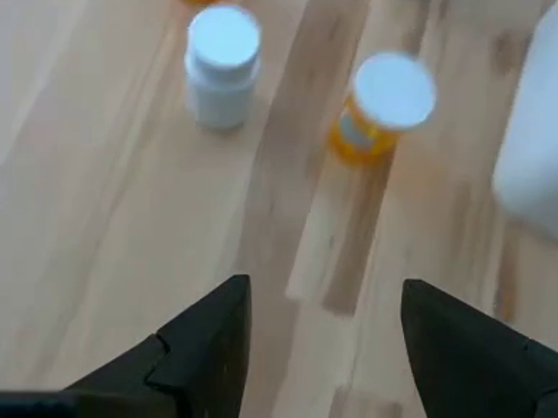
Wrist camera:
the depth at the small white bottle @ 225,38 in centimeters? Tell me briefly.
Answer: Roughly 23.5 cm.
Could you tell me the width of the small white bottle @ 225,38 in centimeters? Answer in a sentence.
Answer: That'd be about 3.9 cm.
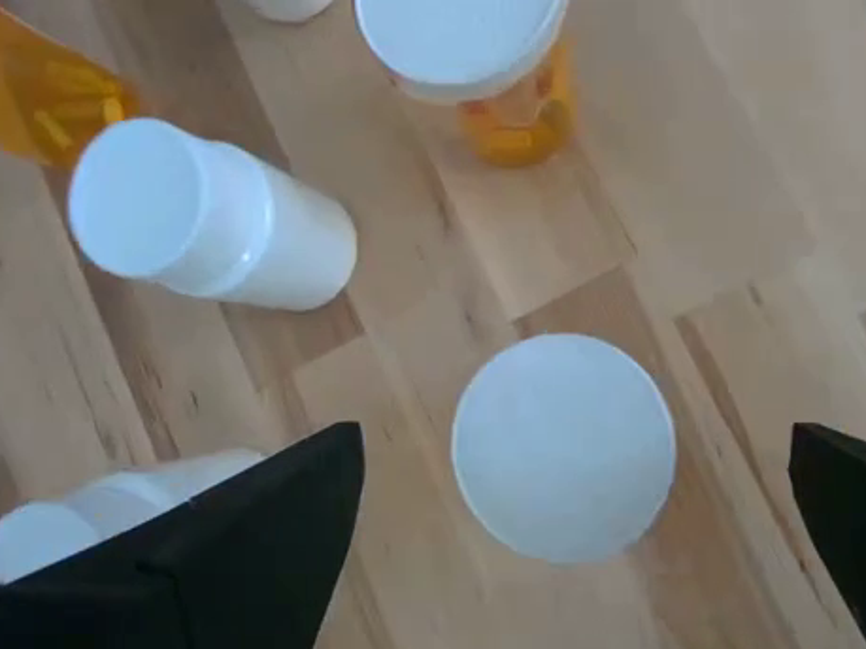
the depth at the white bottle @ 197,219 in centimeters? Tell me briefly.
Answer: Roughly 13.1 cm.
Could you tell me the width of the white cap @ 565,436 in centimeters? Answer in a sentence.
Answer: That'd be about 4.3 cm.
